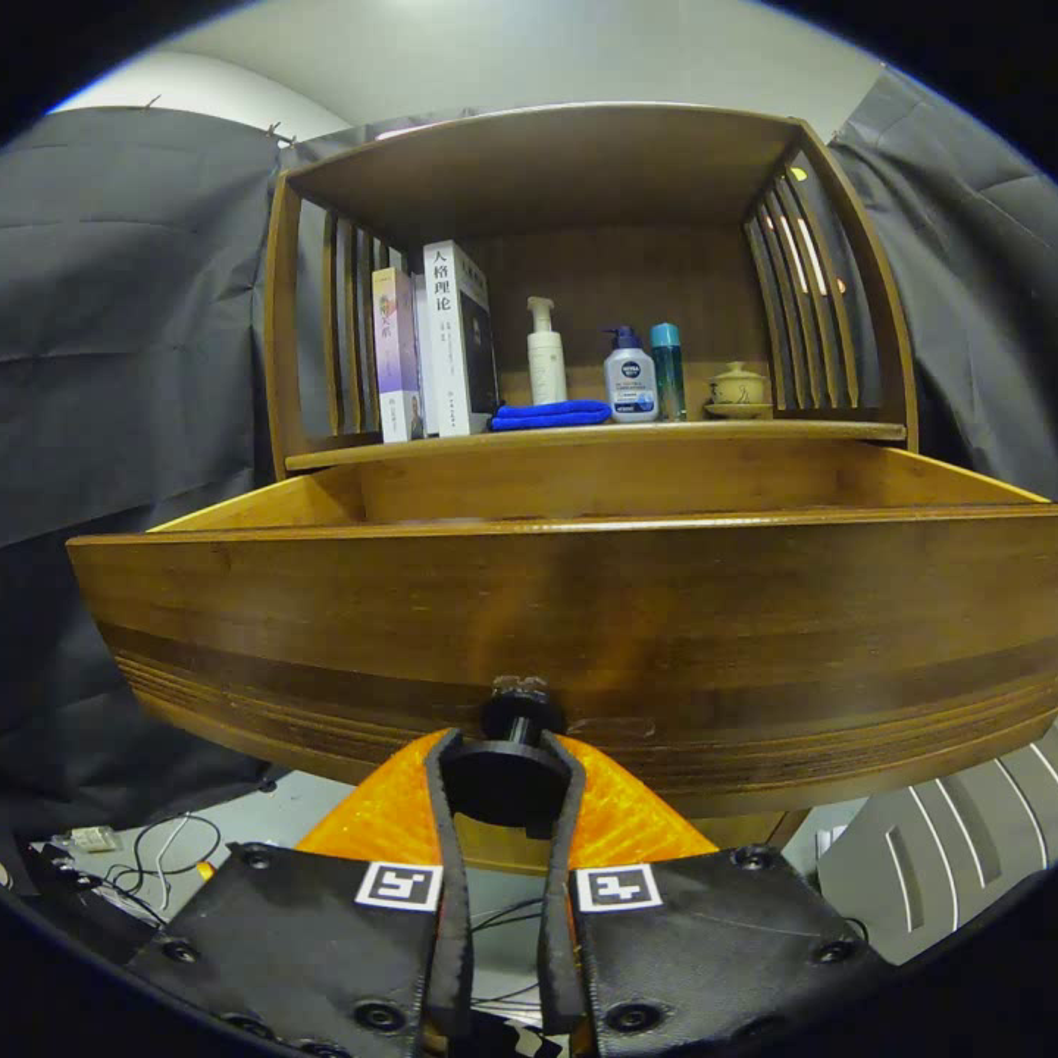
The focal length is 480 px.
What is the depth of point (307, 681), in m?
0.17
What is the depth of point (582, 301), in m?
0.60
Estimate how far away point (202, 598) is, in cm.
16.8
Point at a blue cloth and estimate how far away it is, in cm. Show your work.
Pixel: (570, 413)
Opposite edges: (490, 419), (611, 410)
Size in the image = sqrt((611 - 490)^2 + (419 - 410)^2) = 121 px
Actual size ≈ 13.4 cm
Depth = focal length * actual size / size in the image = 480 * 13.4 / 121 = 53.2 cm
